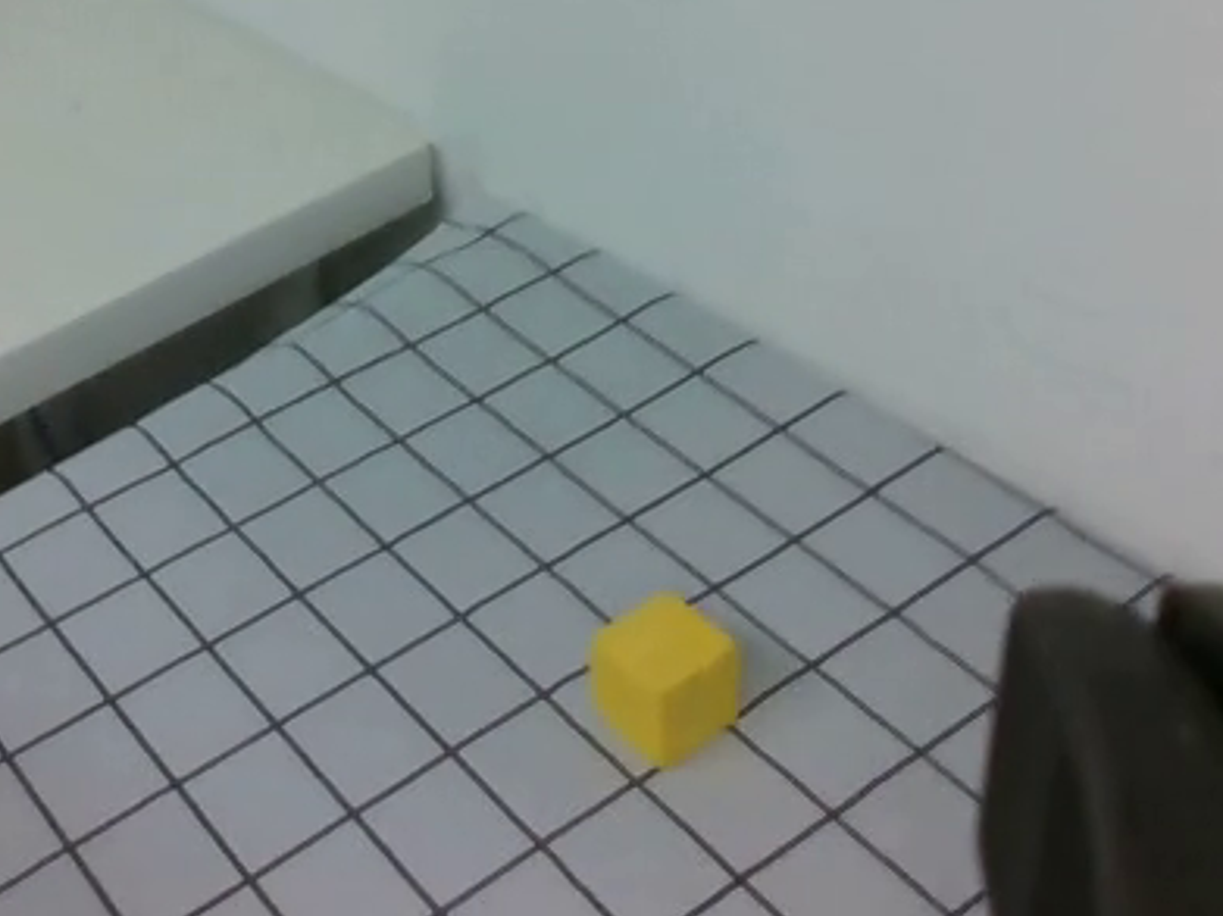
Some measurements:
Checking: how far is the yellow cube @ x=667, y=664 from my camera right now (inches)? Close to 24.2 inches.
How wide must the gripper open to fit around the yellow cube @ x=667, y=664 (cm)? I'd say 4.8 centimeters.
